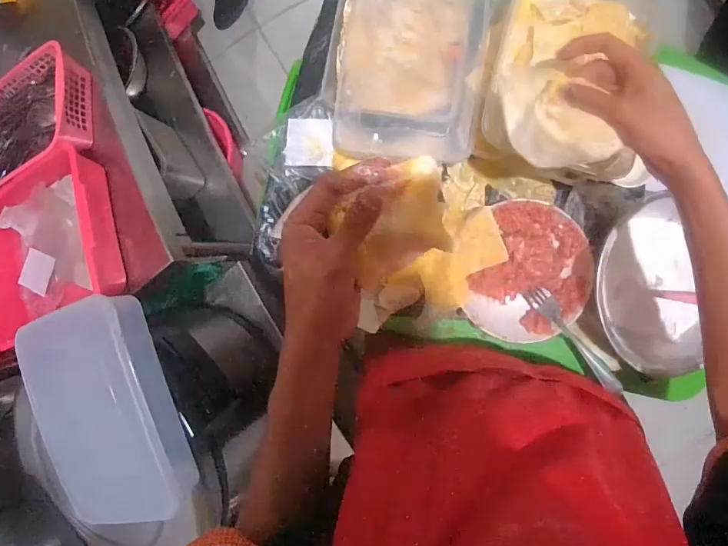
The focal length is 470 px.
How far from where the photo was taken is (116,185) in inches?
25.42

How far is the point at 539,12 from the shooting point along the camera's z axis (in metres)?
0.458

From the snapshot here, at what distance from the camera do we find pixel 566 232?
21.18 inches

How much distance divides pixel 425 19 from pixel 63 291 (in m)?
0.680

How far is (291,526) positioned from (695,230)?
41.8 centimetres

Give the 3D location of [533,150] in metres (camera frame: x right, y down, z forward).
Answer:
(0.143, -0.107, 0.378)

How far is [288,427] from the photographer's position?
351mm

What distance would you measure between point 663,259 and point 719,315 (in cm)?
28.5

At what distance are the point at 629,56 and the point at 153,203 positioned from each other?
0.642 meters

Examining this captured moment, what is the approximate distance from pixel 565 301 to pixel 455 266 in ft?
0.478

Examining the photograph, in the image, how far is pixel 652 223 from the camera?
1.769 ft

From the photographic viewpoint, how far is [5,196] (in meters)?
0.607

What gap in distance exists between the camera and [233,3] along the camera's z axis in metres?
1.479

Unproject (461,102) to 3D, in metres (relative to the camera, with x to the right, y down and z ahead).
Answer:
(0.110, -0.201, 0.520)

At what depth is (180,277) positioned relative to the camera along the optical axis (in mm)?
1021

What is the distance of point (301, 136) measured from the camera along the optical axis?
0.605 meters

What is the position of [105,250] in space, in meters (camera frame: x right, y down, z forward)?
(-0.356, -0.037, 0.579)
